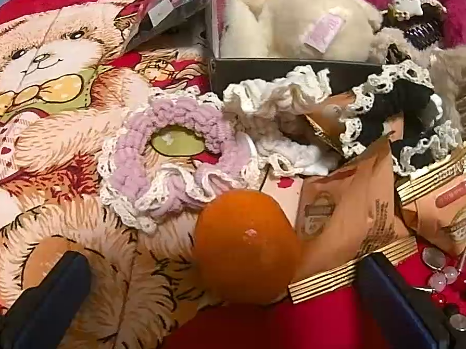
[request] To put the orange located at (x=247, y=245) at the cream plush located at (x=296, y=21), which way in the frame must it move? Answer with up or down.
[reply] up
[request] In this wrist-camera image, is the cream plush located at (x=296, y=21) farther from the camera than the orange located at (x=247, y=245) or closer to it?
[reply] farther
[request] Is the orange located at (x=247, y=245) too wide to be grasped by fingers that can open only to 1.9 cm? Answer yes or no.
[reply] Yes.
